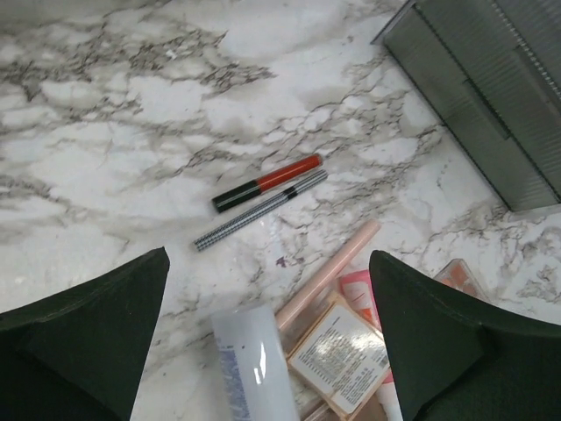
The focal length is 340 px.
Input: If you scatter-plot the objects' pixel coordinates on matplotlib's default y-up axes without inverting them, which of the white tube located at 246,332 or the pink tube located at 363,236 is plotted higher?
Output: The white tube
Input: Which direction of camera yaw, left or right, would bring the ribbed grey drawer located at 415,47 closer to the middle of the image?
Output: Right
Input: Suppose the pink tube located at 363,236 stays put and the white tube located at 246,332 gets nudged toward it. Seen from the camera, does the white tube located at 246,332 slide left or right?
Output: Right
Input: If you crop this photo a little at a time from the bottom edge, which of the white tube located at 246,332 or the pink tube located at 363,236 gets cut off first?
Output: The white tube
